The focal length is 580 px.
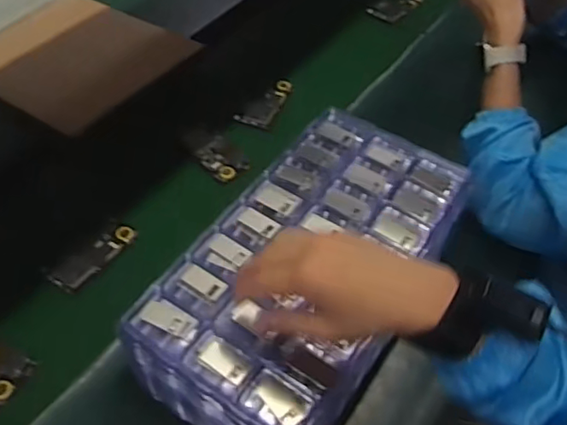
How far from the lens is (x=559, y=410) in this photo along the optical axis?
43.0cm

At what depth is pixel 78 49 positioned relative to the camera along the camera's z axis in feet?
3.40

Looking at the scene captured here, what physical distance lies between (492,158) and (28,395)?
62.0cm

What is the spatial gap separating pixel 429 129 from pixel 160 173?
39.5cm

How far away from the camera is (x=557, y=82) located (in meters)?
1.15

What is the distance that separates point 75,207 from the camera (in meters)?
0.79

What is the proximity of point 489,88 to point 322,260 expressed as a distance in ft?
1.50

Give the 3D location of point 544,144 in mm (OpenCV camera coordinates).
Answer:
(318, -82, 724)

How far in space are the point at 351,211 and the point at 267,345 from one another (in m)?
0.18

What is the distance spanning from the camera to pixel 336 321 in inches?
17.05

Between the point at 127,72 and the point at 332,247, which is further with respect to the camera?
the point at 127,72

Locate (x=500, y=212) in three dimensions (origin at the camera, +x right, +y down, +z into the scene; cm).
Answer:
(27.9, 0.1, 75.8)

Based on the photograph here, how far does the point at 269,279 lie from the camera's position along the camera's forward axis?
443 millimetres

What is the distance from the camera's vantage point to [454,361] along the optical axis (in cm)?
44.2

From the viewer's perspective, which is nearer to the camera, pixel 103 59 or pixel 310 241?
pixel 310 241

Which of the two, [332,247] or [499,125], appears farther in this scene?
[499,125]

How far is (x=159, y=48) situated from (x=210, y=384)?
0.72 metres

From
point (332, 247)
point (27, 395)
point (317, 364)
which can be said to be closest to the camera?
point (332, 247)

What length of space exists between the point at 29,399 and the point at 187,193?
341mm

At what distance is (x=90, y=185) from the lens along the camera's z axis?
807 mm

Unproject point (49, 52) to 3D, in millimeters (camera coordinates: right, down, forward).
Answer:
(-411, -281, 1026)

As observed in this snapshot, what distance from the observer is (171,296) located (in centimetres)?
56.2

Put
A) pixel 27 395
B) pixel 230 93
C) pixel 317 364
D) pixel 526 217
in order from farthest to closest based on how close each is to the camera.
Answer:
pixel 230 93, pixel 526 217, pixel 27 395, pixel 317 364
